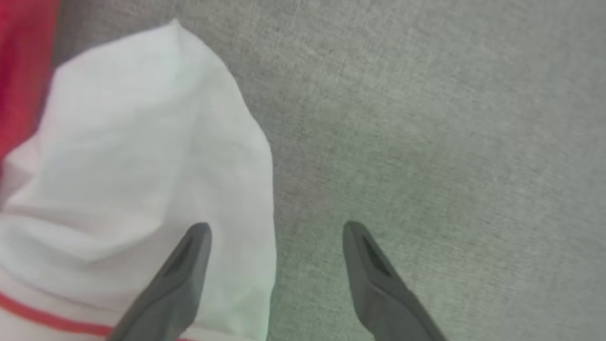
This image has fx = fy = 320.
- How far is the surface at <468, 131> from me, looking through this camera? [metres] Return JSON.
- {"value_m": 0.167}
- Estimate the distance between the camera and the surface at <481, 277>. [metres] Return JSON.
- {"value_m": 0.175}
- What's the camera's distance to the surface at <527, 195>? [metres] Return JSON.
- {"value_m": 0.181}
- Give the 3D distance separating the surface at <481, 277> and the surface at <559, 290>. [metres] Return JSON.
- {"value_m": 0.056}
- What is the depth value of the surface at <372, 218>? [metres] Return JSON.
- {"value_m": 0.153}
